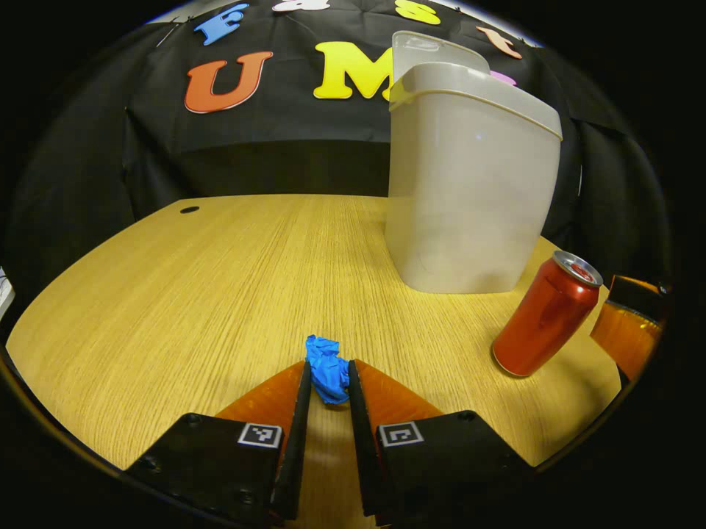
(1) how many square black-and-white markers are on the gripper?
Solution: There are two markers on the gripper.
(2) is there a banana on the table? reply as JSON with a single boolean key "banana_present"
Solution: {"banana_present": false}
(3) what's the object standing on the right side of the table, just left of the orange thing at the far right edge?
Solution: a red drink can
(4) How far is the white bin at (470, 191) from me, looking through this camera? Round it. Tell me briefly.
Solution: About 19 centimetres.
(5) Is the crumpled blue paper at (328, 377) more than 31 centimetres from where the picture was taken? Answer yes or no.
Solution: no
